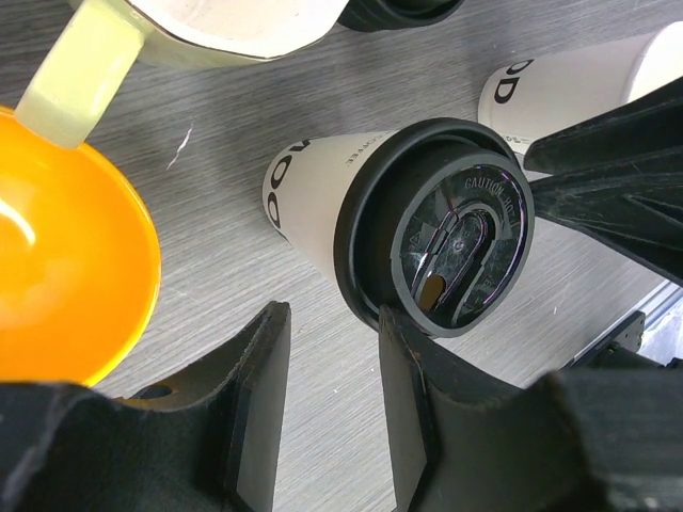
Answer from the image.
Which of the two, point (355,338) or point (218,233), is further from the camera?
Answer: point (355,338)
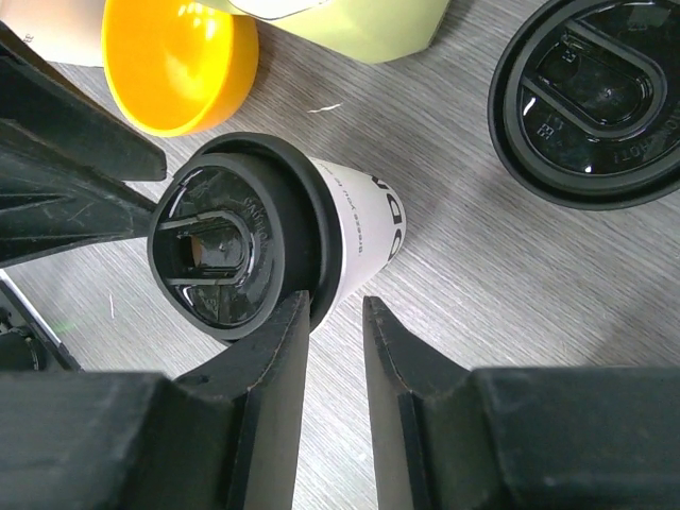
Which of the two, point (350,207) or point (640,386), is further from the camera?
Answer: point (350,207)
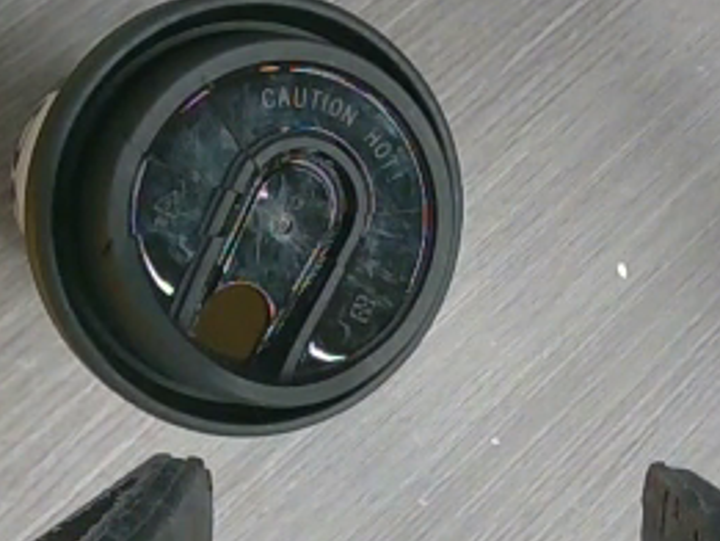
Which of the two, point (266,139) or point (718,459), is further from the camera?
Answer: point (718,459)
